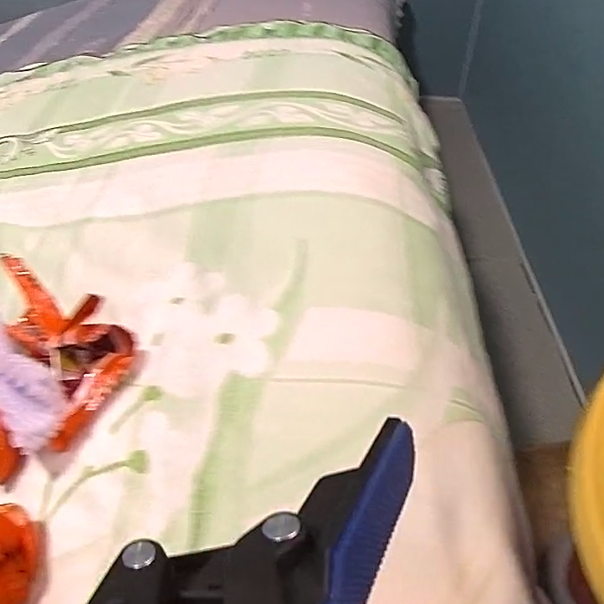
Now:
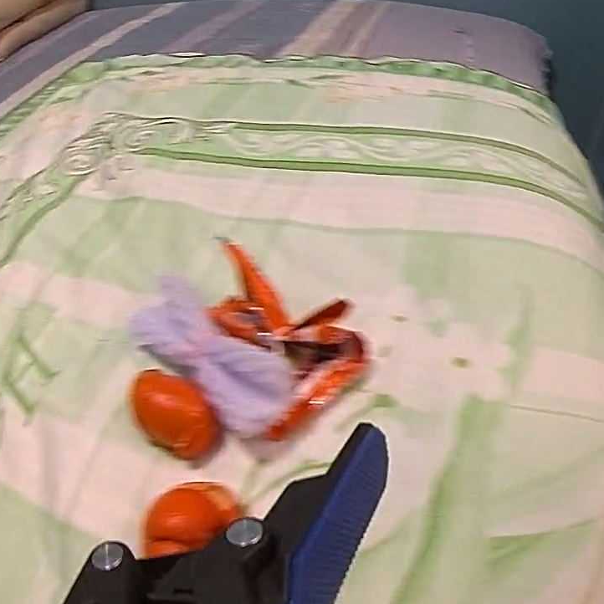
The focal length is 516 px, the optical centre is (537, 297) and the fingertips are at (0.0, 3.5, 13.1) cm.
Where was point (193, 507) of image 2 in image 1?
out of view
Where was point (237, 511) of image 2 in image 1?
[33, 527]
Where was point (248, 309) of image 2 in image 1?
[31, 321]
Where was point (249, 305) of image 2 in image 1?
[32, 316]
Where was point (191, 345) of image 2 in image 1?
out of view
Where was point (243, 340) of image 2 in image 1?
[25, 354]
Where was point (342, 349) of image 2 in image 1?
[113, 344]
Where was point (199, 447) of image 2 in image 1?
[4, 469]
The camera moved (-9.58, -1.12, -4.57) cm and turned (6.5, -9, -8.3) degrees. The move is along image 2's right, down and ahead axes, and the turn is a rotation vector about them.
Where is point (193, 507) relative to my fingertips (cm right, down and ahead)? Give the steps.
Same point in image 1: out of view, so can't triangulate
Depth ≈ 18.8 cm
Right of the camera ≈ -16.3 cm
Down from the camera ≈ 9.9 cm
From the fingertips = (right, down, depth) − fingertips = (-16.3, 9.9, 18.8) − (0.0, 3.5, 13.1) = (-16.3, 6.4, 5.7) cm
Between the fingers? no
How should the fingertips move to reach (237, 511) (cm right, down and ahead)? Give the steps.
Same point in image 1: (33, 527)
Lens distortion: too large to triangulate
Depth ≈ 21.8 cm
Right of the camera ≈ -15.6 cm
Down from the camera ≈ 11.2 cm
From the fingertips = (right, down, depth) − fingertips = (-15.6, 11.2, 21.8) − (0.0, 3.5, 13.1) = (-15.6, 7.7, 8.7) cm
Between the fingers? no
